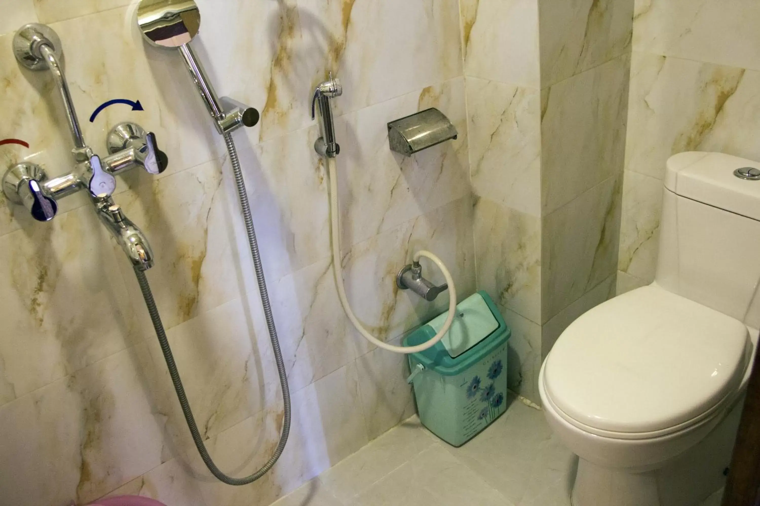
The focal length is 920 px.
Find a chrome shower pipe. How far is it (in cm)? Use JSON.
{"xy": [64, 93], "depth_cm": 142.2}
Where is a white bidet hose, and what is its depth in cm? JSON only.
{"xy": [343, 290], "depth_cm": 185.5}
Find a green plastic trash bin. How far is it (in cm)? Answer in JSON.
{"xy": [462, 370], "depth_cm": 195.6}
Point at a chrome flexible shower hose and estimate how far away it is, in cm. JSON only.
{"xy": [271, 334], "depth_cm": 174.4}
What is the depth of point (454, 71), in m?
1.894
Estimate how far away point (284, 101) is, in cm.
168.2
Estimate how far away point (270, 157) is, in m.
1.702
